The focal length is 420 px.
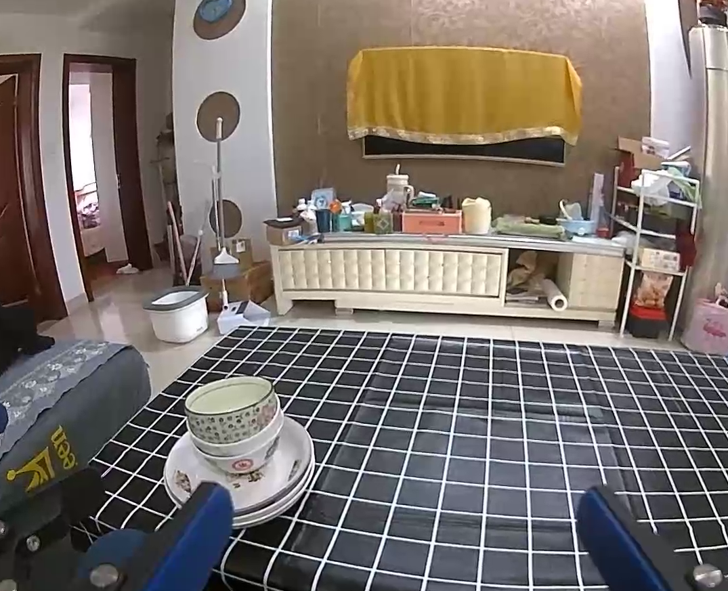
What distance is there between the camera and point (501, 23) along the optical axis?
1.692 m

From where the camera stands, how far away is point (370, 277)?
6.344 ft

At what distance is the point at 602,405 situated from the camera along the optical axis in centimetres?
53.6

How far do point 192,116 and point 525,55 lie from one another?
1.824m

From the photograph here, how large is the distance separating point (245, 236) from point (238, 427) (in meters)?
2.098

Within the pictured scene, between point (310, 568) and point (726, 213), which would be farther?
point (726, 213)

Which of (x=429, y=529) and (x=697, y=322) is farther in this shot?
(x=697, y=322)

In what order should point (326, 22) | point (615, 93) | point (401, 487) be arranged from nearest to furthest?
1. point (401, 487)
2. point (615, 93)
3. point (326, 22)

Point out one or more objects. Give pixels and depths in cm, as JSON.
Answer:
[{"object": "black checked tablecloth", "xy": [505, 441], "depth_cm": 48.3}]

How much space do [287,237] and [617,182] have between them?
1645mm

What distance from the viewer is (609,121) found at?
170.4cm

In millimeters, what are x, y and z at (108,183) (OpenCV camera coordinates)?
(-2444, -1174, 3344)

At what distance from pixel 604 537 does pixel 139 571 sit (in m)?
0.115

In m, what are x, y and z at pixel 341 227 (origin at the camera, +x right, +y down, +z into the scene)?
(-0.106, -0.321, 1.922)

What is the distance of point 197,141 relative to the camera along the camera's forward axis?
2206mm

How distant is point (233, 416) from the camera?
0.370 m

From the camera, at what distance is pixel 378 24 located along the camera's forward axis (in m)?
1.838

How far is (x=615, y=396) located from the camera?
1.813 feet
